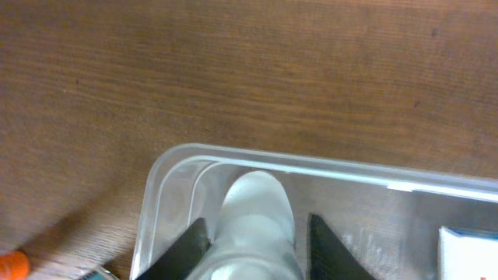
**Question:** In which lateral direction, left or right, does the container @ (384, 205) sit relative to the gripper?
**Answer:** Right for the container @ (384, 205).

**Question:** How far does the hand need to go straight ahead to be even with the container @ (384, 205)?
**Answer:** About 7.3 centimeters along the axis.

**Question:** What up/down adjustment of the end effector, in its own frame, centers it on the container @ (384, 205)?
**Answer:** You'd move 4.7 centimeters down.

